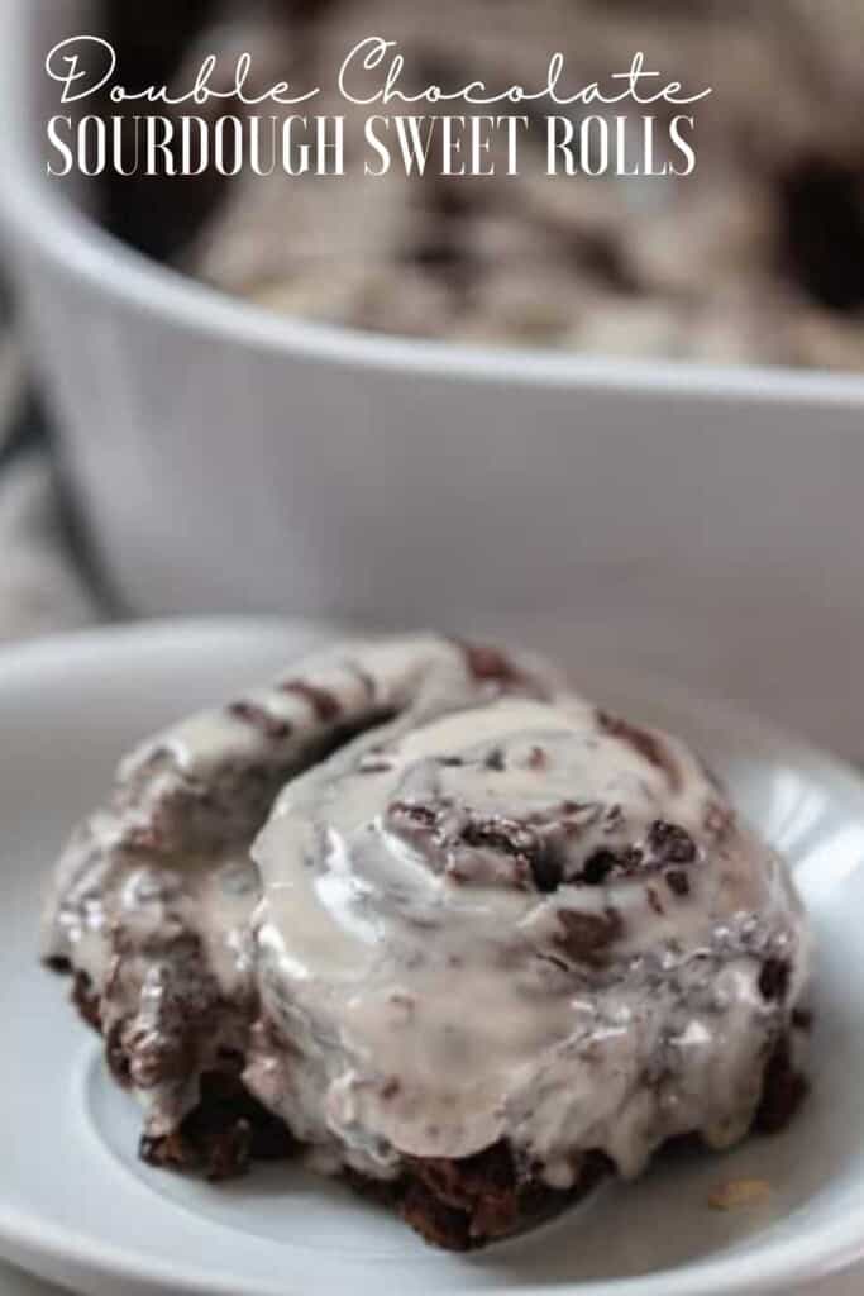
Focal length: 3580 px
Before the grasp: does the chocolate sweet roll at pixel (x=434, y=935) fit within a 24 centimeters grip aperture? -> yep
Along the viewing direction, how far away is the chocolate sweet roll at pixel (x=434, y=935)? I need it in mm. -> The camera is 464 millimeters from the chocolate sweet roll at pixel (x=434, y=935).
